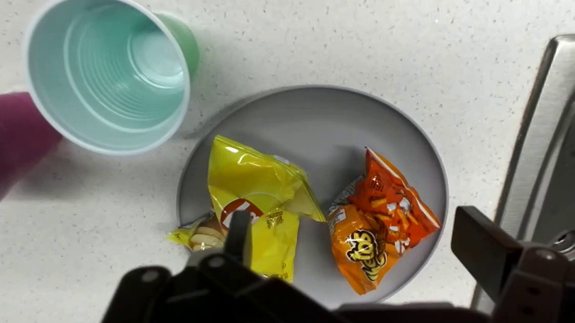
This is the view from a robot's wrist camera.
Find the true width of the orange snack bag at pixel (382, 220).
A. 91 millimetres B. 129 millimetres
Answer: A
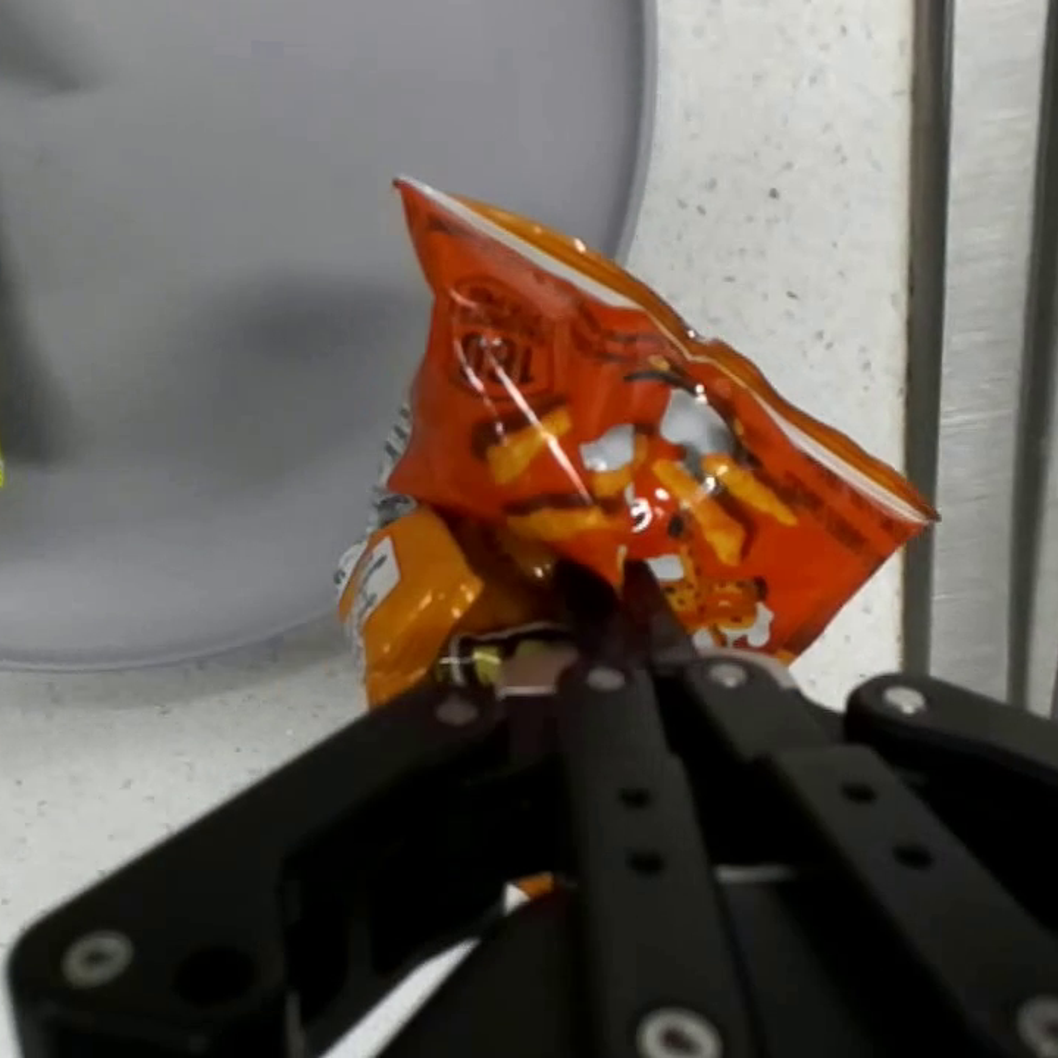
Find the true width of the orange bag at pixel (600, 438).
A. 18 millimetres B. 38 millimetres
Answer: B
